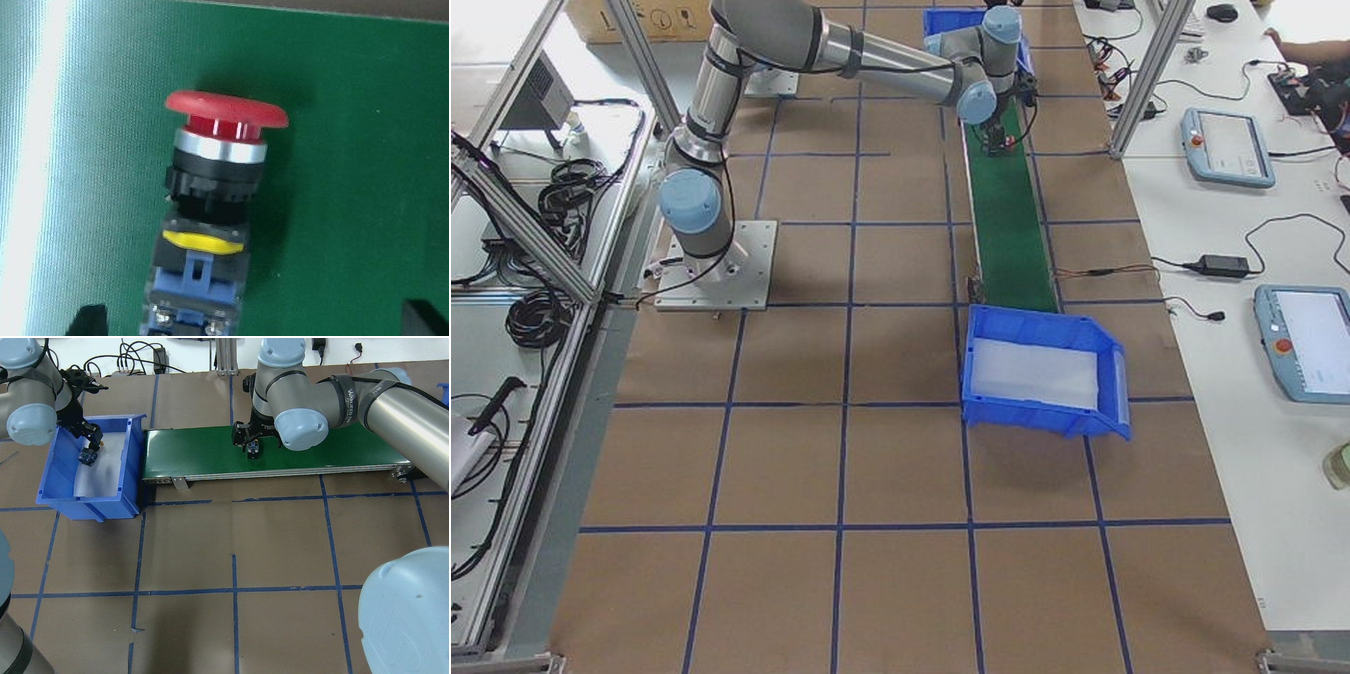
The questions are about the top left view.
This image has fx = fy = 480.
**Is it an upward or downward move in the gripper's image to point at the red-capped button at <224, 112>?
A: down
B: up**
B

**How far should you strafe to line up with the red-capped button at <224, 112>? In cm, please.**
left: 1.0 cm

